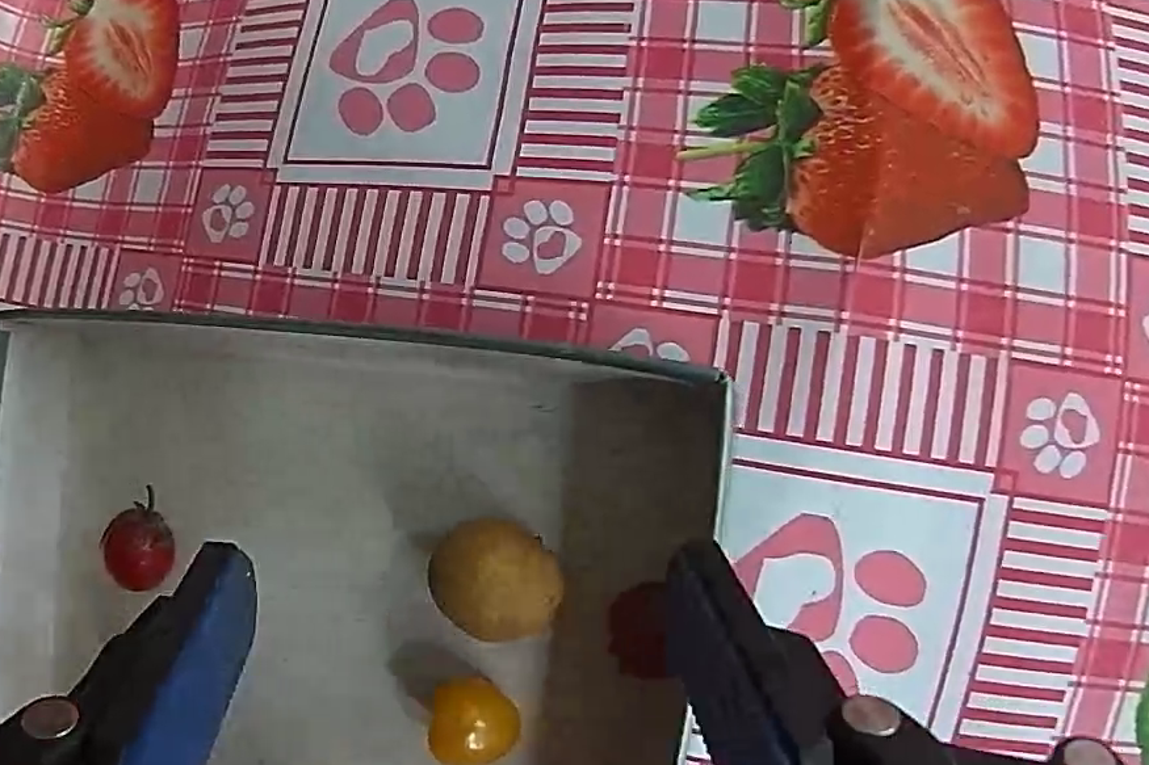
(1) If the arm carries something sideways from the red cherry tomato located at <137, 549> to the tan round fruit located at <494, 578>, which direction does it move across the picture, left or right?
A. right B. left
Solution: A
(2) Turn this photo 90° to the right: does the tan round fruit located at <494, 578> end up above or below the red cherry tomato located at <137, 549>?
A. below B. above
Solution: A
